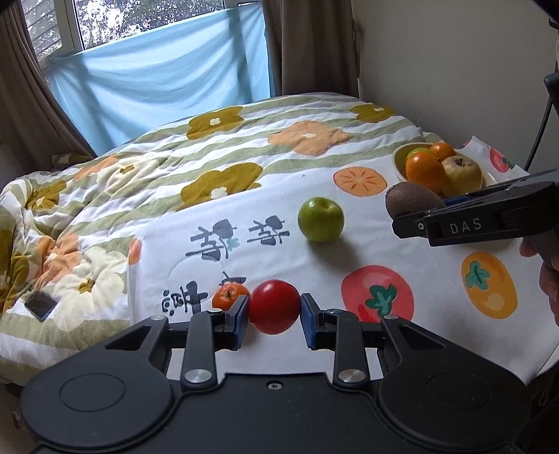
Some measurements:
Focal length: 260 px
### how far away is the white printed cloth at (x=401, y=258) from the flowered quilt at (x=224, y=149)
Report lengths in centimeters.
The distance is about 77.9 cm.

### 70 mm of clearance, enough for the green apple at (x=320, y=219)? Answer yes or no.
Yes

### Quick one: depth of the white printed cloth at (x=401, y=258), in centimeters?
It's 27.7 cm away.

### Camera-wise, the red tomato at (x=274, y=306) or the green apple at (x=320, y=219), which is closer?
I'd say the red tomato.

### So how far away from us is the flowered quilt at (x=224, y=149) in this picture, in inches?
Depth: 34.9 in.

